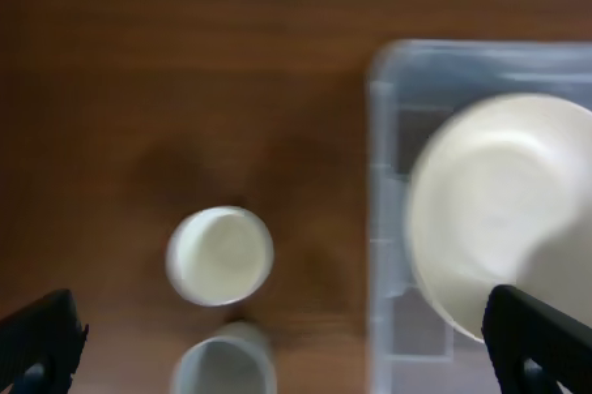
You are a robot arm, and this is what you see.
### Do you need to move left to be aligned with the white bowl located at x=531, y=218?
Nope

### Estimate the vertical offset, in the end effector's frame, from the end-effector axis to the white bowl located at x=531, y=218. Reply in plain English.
The up/down offset of the white bowl located at x=531, y=218 from the tool axis, in the tool frame, is 145 millimeters down.

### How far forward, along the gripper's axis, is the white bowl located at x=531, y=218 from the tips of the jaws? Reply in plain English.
Moving straight along its axis, the tool tip reaches the level of the white bowl located at x=531, y=218 after 253 millimeters.

